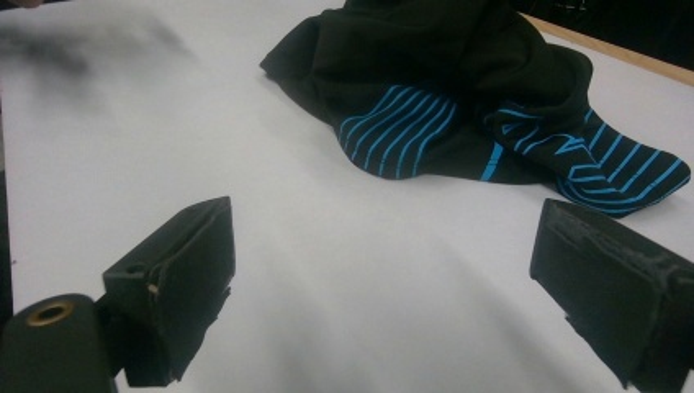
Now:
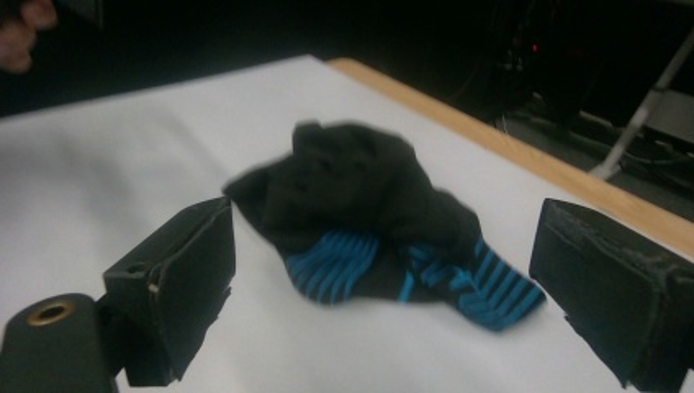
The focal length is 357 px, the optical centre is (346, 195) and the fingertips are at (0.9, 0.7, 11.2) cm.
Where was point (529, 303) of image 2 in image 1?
[665, 181]
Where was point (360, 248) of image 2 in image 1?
[437, 107]
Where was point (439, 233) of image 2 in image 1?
[546, 83]
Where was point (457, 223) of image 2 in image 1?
[572, 72]
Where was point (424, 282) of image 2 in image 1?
[518, 153]
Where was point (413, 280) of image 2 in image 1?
[502, 151]
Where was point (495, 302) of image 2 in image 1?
[616, 178]
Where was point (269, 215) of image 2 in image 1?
[321, 56]
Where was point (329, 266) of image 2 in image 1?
[398, 126]
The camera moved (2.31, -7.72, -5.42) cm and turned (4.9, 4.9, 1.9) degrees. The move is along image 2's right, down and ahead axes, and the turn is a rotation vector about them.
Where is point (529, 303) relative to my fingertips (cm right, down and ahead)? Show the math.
Same point in image 1: (665, 181)
Lens distortion: small
Corrected for the turn = (665, 181) rotated by (-4.9, -4.9, -1.9) degrees = (614, 202)
Disparity in y = 202 - 303 = -101 px
Pixels from centre = 202 - 195 = 7 px
Depth = (focal length * move down - pixels from centre * move ahead) / disparity = (357 * (-7.72) - 7 * (-5.42)) / (-101) = (-2756.04 - (-37.94)) / (-101) = -2718.1 / (-101) = 26.9 cm
Right of the camera = (x - centre x) * depth / focal length = (529 - 346) * 26.9 / 357 = 13.8 cm
Down from the camera = (y - centre y) * depth / focal length = (303 - 195) * 26.9 / 357 = 8.1 cm
From the fingertips = (right, down, depth) - fingertips = (13.8, 8.1, 26.9) - (0.9, 0.7, 11.2) = (12.9, 7.4, 15.7) cm
Between the fingers? no
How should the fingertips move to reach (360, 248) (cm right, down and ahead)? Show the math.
Same point in image 1: (437, 107)
Lens distortion: small
Corrected for the turn = (437, 107) rotated by (-4.9, -4.9, -1.9) degrees = (401, 138)
Disparity in y = 138 - 248 = -110 px
Pixels from centre = 138 - 195 = -57 px
Depth = (focal length * move down - pixels from centre * move ahead) / disparity = (357 * (-7.72) - (-57) * (-5.42)) / (-110) = (-2756.04 - 308.94) / (-110) = -3064.98 / (-110) = 27.9 cm
Right of the camera = (x - centre x) * depth / focal length = (360 - 346) * 27.9 / 357 = 1.1 cm
Down from the camera = (y - centre y) * depth / focal length = (248 - 195) * 27.9 / 357 = 4.1 cm
From the fingertips = (right, down, depth) - fingertips = (1.1, 4.1, 27.9) - (0.9, 0.7, 11.2) = (0.2, 3.4, 16.7) cm
Between the fingers? no
